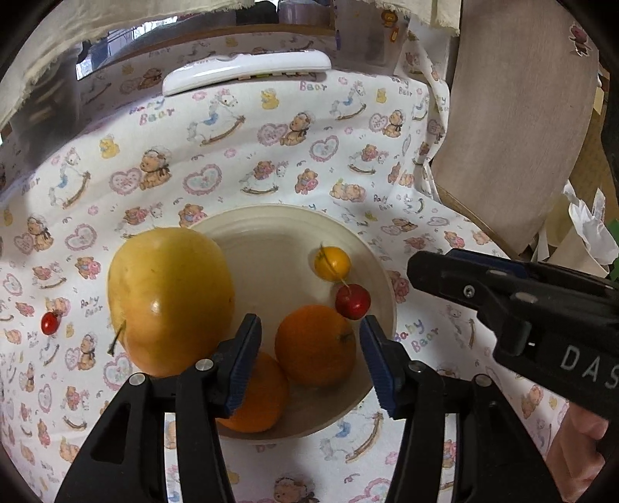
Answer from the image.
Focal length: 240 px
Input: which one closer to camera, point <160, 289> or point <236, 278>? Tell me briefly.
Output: Point <160, 289> is closer to the camera.
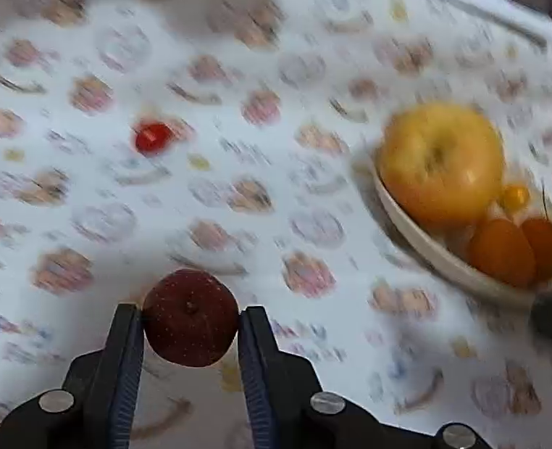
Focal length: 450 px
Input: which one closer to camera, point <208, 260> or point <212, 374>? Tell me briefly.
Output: Point <212, 374> is closer to the camera.
